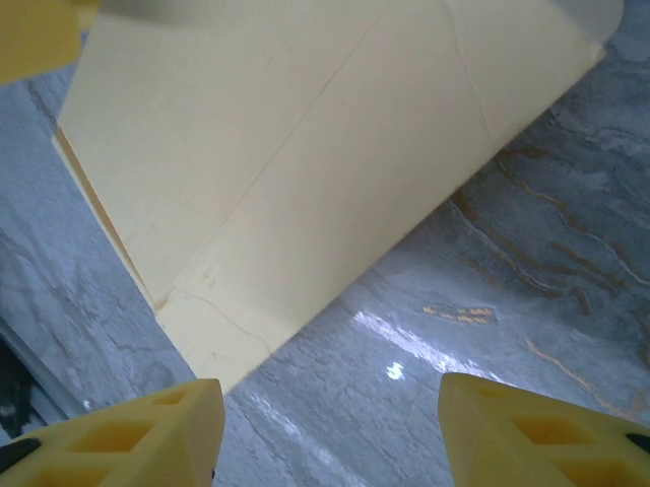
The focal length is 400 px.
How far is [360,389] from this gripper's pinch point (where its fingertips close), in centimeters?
6.9

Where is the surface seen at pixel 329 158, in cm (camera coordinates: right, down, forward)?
(0.1, -2.2, 10.1)

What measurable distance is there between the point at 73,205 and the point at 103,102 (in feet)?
0.460

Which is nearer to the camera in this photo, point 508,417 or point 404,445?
point 508,417

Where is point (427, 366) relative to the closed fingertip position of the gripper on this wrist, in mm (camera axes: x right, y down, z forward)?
(35, 8, 48)

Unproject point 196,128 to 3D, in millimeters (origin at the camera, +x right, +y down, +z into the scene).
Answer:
(-41, -36, 124)

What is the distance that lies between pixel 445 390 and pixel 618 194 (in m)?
0.071

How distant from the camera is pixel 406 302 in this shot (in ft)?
0.467

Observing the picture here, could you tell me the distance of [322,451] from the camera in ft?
0.563

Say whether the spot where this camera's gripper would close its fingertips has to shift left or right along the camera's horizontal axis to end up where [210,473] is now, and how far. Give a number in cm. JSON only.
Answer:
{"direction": "left", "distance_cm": 2.6}

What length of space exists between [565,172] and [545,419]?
72 mm

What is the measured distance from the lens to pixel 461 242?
0.129 meters

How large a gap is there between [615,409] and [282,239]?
107 millimetres

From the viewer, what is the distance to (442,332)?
0.137 m

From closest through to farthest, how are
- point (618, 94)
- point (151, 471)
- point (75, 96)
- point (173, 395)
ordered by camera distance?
point (151, 471) < point (173, 395) < point (618, 94) < point (75, 96)

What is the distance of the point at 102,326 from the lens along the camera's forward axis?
0.258 m

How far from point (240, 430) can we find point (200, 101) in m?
0.158

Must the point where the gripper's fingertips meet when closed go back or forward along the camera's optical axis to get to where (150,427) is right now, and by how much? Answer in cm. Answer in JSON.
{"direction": "back", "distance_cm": 2.3}

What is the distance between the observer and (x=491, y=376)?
13.0cm

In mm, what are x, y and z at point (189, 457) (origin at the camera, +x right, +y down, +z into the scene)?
(-26, 40, 74)

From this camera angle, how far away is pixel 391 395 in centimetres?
15.0

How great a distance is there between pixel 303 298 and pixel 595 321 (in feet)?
0.275

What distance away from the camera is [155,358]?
0.230m

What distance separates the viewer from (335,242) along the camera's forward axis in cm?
10.5

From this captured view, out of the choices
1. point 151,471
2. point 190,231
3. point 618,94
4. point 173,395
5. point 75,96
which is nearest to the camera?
point 151,471

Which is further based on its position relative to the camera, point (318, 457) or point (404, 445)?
point (318, 457)

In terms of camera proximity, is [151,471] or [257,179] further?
[257,179]
